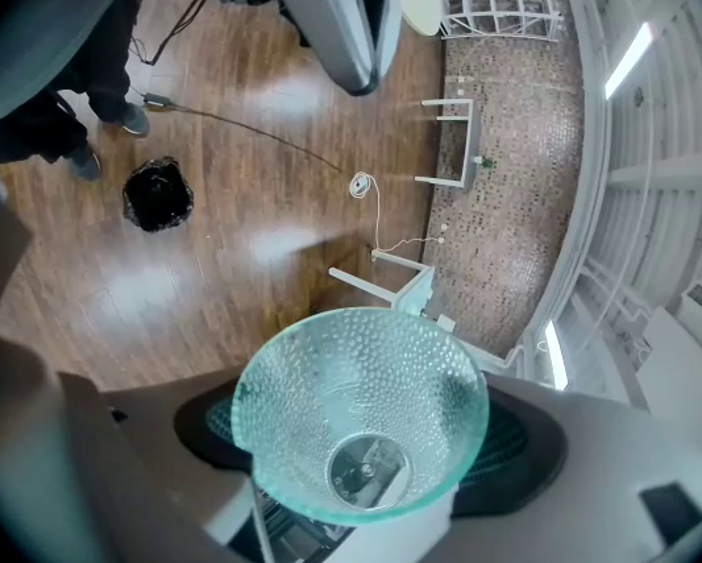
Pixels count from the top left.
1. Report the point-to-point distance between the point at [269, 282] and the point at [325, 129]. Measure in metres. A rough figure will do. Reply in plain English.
It's about 1.3 m.
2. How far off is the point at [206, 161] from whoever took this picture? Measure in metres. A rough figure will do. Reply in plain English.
Its depth is about 0.8 m.
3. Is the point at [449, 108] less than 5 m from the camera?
yes
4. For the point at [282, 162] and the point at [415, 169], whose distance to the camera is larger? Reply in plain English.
That's the point at [415, 169].
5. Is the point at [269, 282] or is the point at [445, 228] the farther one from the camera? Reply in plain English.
It's the point at [445, 228].
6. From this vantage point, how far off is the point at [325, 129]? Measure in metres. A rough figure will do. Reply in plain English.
Depth: 1.3 m.
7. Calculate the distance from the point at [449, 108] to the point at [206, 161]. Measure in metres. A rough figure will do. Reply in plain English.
I get 3.7 m.
